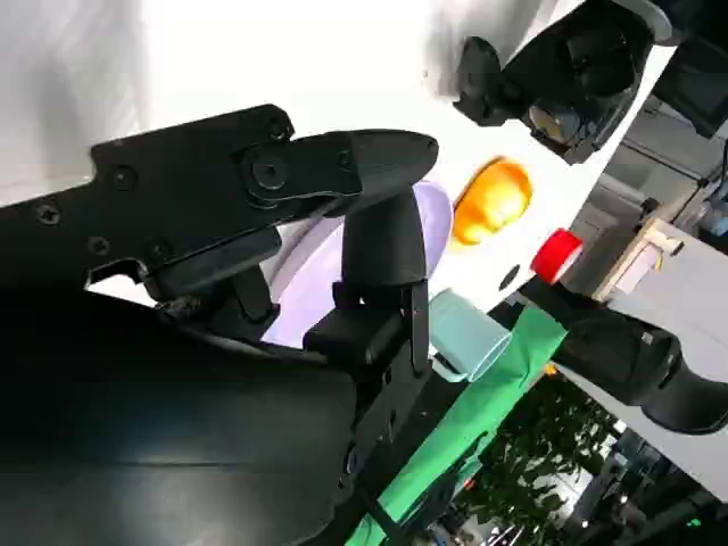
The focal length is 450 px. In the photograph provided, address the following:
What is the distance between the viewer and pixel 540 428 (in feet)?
14.311

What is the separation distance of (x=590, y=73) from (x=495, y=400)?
93.0cm

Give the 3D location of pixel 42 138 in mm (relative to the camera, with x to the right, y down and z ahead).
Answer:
(-113, -49, 155)

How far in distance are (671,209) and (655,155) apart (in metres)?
0.298

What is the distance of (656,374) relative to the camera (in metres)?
1.313

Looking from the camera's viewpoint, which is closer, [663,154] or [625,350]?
[625,350]

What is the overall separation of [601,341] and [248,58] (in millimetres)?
1468

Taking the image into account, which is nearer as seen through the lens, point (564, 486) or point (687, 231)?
point (687, 231)

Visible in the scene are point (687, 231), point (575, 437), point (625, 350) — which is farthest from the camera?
point (575, 437)

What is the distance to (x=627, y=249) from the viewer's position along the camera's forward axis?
1.974m

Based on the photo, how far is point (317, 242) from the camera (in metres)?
0.274

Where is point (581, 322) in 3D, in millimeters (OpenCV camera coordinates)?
(693, 146, 1415)

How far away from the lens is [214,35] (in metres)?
0.175

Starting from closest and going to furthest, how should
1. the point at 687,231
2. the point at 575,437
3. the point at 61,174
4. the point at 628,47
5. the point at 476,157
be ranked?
the point at 61,174 → the point at 628,47 → the point at 476,157 → the point at 687,231 → the point at 575,437

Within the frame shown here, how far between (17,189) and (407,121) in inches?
8.65

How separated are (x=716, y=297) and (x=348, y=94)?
2.327 m

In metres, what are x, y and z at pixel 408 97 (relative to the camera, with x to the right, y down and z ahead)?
(0.028, -0.114, 0.283)

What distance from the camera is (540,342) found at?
3.968 ft

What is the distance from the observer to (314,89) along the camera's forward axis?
22.6 centimetres

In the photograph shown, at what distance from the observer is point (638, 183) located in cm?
220.3

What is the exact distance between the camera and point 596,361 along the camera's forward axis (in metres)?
1.376

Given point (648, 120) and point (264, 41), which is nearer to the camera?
point (264, 41)

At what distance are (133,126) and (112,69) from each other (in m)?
0.023
